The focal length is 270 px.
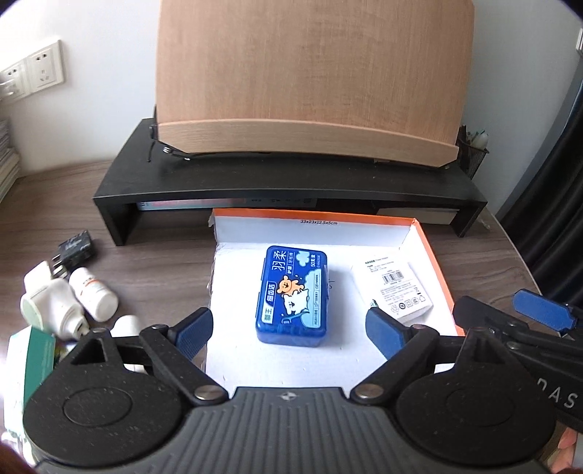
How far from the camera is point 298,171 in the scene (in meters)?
0.275

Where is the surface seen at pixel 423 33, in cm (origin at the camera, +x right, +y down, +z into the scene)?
(16.0, -26.0, 22.0)

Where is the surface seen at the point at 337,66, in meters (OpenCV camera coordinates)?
(0.052, -0.198, 0.244)

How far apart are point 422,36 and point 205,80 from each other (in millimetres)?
262

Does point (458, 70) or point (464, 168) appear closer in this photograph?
point (458, 70)

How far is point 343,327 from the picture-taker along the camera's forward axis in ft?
0.807

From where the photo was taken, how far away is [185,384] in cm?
6.3

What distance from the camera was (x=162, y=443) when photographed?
0.040m

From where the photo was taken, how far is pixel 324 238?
29.9 centimetres

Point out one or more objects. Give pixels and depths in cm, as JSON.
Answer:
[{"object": "orange-rimmed white tray", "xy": [358, 358], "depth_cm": 22.7}, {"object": "blue rectangular floss tin", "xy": [293, 296], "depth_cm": 22.7}]

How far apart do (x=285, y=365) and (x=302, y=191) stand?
16.2cm

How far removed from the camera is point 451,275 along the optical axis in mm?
309

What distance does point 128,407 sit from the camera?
0.048 meters

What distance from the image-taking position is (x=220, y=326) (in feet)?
0.770

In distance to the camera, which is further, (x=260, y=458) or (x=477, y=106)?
(x=477, y=106)

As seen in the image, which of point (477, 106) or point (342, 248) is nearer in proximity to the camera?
point (342, 248)

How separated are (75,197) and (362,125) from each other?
427mm

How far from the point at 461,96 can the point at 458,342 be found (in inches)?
13.70
